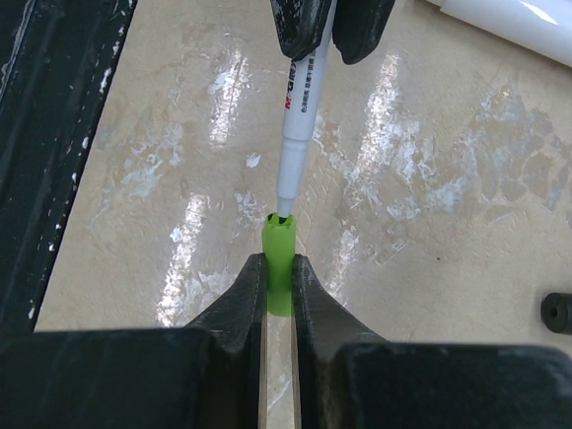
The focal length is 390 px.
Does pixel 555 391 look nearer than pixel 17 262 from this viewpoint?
Yes

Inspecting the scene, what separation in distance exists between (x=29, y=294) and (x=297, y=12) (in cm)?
24.5

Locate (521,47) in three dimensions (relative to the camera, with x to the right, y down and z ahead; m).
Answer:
(0.164, -0.117, 0.270)

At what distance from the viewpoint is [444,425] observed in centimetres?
2.9

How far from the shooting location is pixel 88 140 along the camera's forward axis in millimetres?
255

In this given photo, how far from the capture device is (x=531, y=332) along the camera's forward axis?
0.25 metres

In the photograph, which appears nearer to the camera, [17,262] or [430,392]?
[430,392]

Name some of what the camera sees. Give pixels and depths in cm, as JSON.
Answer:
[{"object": "white cylinder", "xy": [513, 15], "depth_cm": 24.5}]

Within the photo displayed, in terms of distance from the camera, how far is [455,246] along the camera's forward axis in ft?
0.84

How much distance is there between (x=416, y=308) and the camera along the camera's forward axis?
0.821 feet

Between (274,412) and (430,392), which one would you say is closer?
(430,392)

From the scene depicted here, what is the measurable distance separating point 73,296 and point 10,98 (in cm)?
13.8

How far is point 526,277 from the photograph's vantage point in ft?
0.83

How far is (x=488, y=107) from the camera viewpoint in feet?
0.87

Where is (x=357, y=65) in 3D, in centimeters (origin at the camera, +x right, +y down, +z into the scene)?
(4.9, -10.2, 26.6)

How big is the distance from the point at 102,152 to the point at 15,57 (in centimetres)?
8.5

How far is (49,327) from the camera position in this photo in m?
0.24

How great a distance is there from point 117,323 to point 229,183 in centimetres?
11.5
